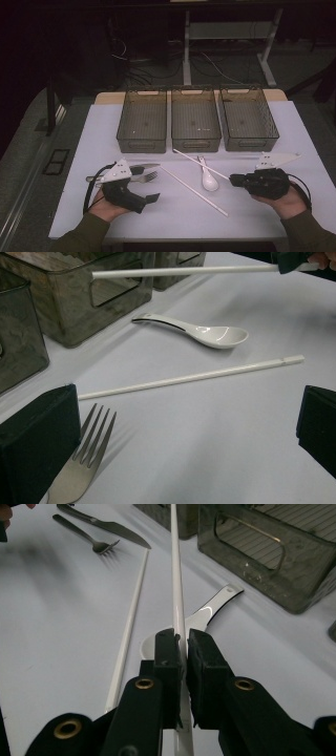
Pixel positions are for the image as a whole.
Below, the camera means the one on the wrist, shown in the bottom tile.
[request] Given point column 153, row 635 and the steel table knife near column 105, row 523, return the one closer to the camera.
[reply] Point column 153, row 635 is closer.
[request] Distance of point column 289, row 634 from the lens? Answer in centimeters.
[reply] 20.8 cm or so.
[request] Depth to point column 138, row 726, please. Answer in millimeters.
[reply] 51 mm, roughly.
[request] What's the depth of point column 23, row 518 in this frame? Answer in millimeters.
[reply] About 395 mm.
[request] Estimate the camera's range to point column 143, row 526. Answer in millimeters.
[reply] Roughly 340 mm.
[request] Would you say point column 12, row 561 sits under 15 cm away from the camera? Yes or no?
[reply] No.
